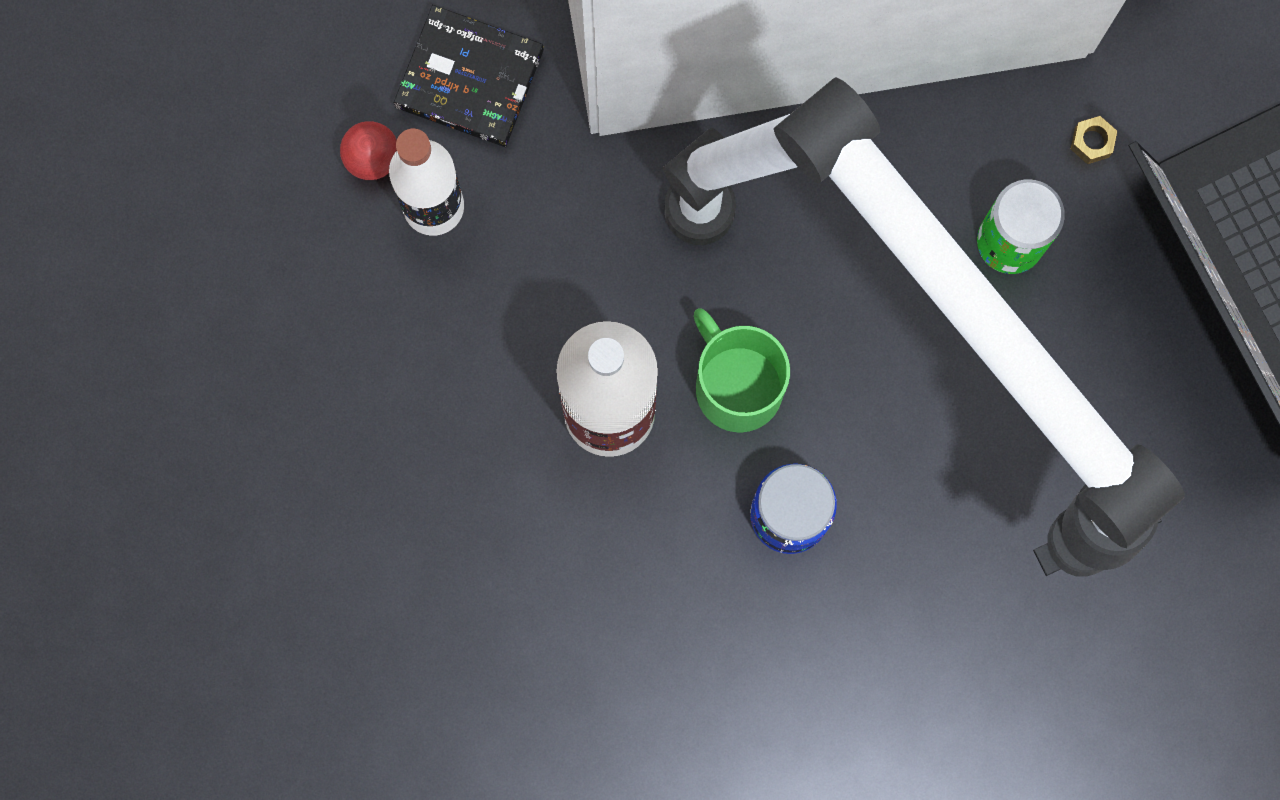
Q1. Find the depth of the box. Round it.
A1. From where the picture was taken, the box is about 245 cm away.

Q2. Does the jar measure wider than 4 cm across? Yes or no?
A2. yes

Q3. open gripper how much for the box? Round it.
A3. The width across the box works out to 12 cm.

Q4. If you stretched a string from the box at (x=468, y=76) straight to the mug at (x=740, y=375), how long would it be? Round it.
A4. A string stretched from the box at (x=468, y=76) to the mug at (x=740, y=375) would measure 39 cm.

Q5. Camera distance of the nut? Round it.
A5. From the lens, the nut is about 246 cm away.

